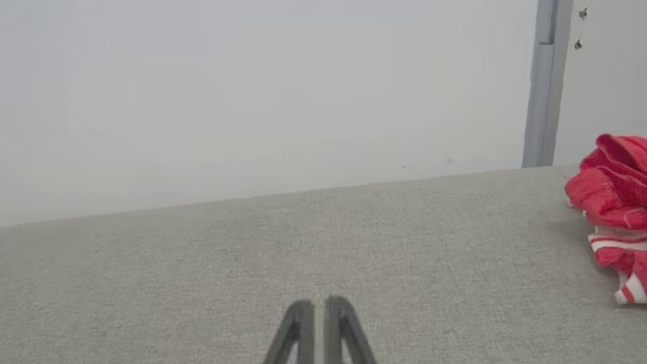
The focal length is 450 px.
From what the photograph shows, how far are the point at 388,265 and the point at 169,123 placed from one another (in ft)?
1.46

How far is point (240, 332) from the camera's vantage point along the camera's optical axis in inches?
10.67

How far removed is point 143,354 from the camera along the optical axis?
26.3cm

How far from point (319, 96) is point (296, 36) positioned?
0.08 metres

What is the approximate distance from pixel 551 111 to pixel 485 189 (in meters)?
0.38

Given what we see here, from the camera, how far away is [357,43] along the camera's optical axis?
0.61 metres

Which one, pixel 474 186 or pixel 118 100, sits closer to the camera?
pixel 474 186

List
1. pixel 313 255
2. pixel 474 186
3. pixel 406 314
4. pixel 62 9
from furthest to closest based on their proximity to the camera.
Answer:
pixel 62 9, pixel 474 186, pixel 313 255, pixel 406 314

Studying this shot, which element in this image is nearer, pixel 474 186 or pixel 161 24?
pixel 474 186

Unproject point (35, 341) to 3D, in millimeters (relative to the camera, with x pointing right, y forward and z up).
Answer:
(-197, 286, -108)

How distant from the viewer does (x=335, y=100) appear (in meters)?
0.64

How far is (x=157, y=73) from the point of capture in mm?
616

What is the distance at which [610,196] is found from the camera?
0.30m

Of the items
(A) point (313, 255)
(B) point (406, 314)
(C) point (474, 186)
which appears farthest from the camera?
(C) point (474, 186)

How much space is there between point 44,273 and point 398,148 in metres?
0.48

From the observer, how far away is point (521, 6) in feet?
1.98

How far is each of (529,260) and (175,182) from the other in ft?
1.72

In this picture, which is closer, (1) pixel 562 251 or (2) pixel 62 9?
(1) pixel 562 251

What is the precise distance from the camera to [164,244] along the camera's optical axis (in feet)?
1.27

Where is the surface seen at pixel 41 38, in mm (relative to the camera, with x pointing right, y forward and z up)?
(-371, 592, 188)

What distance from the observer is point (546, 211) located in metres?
0.37

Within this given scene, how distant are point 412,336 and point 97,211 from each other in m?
0.60

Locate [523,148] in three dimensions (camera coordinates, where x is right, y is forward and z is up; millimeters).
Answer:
(292, 674, 48)
